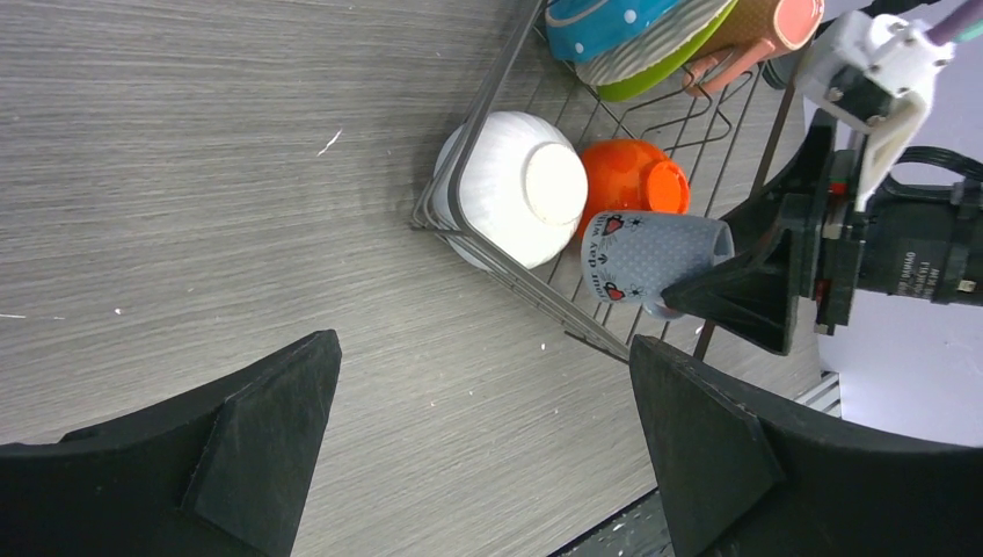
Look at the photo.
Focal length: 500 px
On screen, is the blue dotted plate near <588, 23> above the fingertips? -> yes
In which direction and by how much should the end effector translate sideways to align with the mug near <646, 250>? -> right 106 millimetres
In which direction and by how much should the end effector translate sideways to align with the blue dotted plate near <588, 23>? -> right 69 millimetres
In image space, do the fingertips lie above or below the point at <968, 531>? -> above
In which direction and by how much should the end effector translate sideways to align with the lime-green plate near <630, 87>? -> right 113 millimetres
